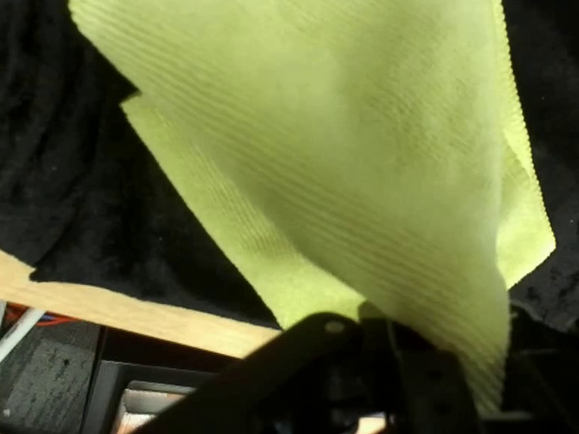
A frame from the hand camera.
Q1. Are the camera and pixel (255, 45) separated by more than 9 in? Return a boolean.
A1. False

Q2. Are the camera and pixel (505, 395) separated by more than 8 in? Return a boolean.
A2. False

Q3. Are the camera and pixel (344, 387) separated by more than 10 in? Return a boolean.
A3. False

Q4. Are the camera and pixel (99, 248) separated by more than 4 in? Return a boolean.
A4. True

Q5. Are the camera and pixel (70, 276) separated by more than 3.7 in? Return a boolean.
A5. True

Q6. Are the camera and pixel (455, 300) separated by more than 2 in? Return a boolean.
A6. True

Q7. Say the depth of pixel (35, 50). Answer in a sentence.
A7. Measured from the camera, pixel (35, 50) is 7.0 in away.

